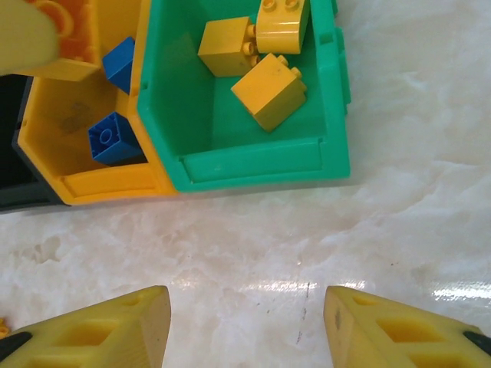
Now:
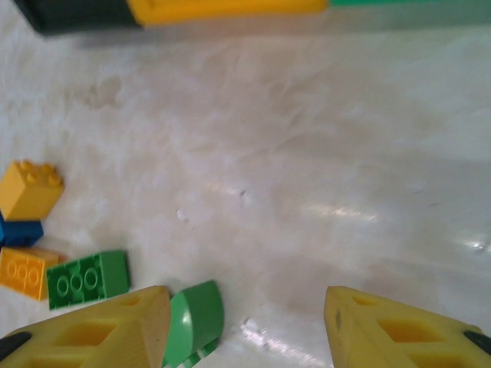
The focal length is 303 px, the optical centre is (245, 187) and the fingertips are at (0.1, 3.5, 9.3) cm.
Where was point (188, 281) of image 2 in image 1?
out of view
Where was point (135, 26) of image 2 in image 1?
[66, 205]
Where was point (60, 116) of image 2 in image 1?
[11, 272]
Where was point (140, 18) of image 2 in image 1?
[67, 202]
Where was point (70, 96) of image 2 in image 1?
[19, 254]
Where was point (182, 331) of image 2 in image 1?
out of view
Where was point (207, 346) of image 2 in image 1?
out of view
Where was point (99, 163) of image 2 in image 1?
[42, 309]
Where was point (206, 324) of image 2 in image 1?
out of view
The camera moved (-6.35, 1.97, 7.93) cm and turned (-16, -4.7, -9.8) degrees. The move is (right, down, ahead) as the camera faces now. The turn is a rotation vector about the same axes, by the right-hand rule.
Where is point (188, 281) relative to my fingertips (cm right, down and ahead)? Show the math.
Match in image 1: out of view, so can't triangulate
Depth by eye ≈ 19.6 cm
Right of the camera = (x − centre x) × depth / focal length = (188 − 245) × 19.6 / 303 = -3.7 cm
Down from the camera = (y − centre y) × depth / focal length = (281 − 187) × 19.6 / 303 = 6.1 cm
Offset = (right, down, depth) − fingertips = (-3.7, 6.1, 19.6) − (0.1, 3.5, 9.3) = (-3.8, 2.6, 10.3) cm
Between the fingers? no
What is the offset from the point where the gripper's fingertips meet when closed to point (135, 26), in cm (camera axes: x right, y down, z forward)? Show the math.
Match in image 1: (66, 205)
Lens distortion: small
Corrected for the turn = (66, 205) rotated by (16, 4.7, 9.8) degrees = (99, 92)
Parallax in y = 92 − 26 = 66 px
Pixels from centre = 92 − 187 = -95 px
Depth = (focal length × move down − pixels from centre × move ahead) / parallax = (303 × 1.97 − (-95) × 7.93) / 66 = (596.91 − (-753.35)) / 66 = 1350.26 / 66 = 20.5 cm
Right of the camera ≈ -7.6 cm
Down from the camera ≈ -11.0 cm
Offset = (right, down, depth) − fingertips = (-7.6, -11.0, 20.5) − (0.1, 3.5, 9.3) = (-7.7, -14.5, 11.2) cm
Between the fingers? no
